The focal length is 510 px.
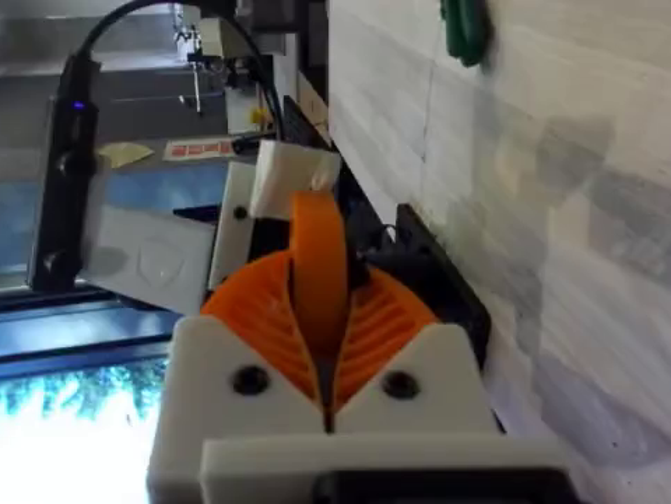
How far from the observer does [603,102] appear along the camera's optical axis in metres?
0.245

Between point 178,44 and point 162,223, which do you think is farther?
point 178,44

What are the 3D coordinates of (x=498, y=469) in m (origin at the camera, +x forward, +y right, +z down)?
(0.110, 0.034, 0.046)

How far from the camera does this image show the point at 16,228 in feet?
10.247

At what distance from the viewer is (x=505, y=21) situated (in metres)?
0.322

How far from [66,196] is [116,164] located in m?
3.281

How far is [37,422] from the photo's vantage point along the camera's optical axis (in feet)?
9.426

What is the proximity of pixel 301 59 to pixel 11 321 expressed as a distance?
8.836ft

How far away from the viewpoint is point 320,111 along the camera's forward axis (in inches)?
64.49

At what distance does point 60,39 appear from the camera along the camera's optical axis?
645.8cm

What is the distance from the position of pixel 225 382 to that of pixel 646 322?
19.4 centimetres

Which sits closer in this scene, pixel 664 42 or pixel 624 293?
pixel 664 42

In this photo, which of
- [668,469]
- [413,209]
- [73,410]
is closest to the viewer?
[668,469]

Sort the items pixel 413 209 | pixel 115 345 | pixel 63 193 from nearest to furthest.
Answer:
pixel 63 193, pixel 413 209, pixel 115 345

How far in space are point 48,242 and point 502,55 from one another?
1.030 feet

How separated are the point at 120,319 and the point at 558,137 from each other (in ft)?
11.635

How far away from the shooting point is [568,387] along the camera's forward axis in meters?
0.298

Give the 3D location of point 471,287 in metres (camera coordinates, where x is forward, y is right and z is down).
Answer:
(0.413, 0.108, 0.028)

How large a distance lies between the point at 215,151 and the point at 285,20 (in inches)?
64.94

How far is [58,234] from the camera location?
322 millimetres

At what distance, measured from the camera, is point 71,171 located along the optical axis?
323mm

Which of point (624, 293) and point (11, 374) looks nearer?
point (624, 293)

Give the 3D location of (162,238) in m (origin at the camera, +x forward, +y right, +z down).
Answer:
(0.320, -0.109, -0.008)
